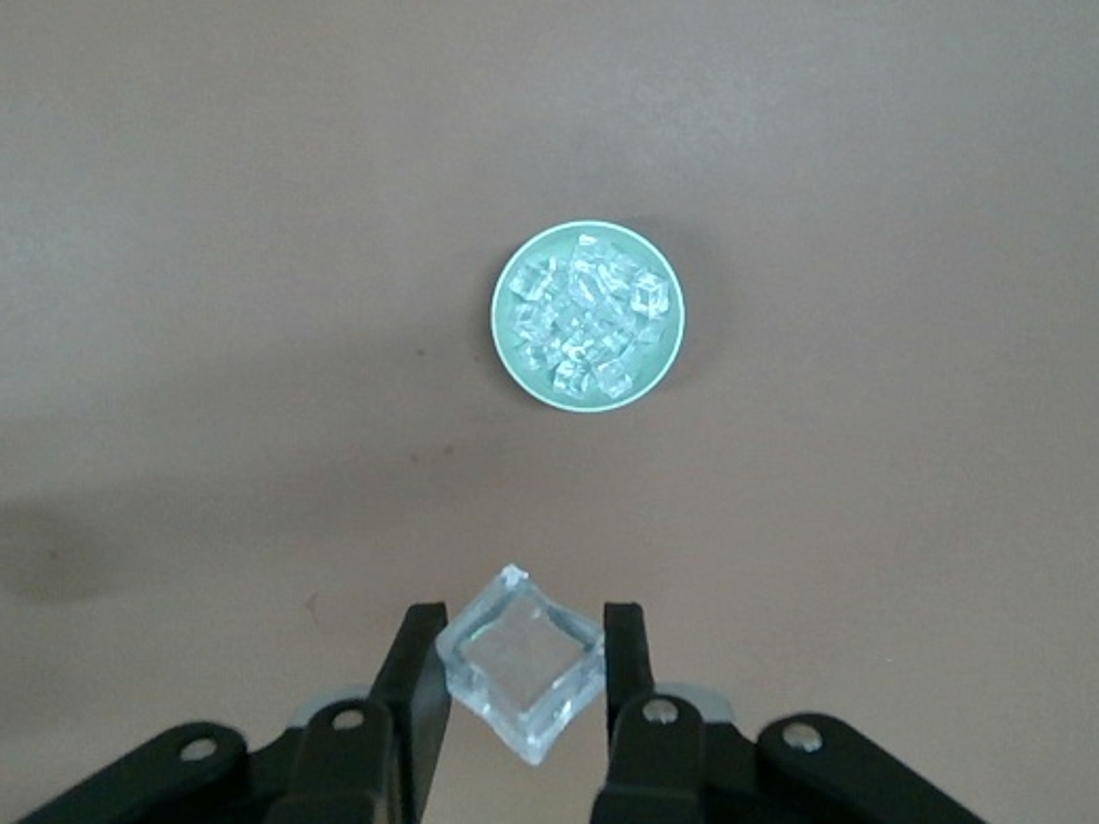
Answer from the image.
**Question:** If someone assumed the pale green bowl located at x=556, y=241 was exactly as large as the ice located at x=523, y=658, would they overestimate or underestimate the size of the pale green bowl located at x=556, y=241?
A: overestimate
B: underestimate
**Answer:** B

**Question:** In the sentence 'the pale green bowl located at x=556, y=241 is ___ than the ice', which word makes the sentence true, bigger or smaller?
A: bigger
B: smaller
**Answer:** A

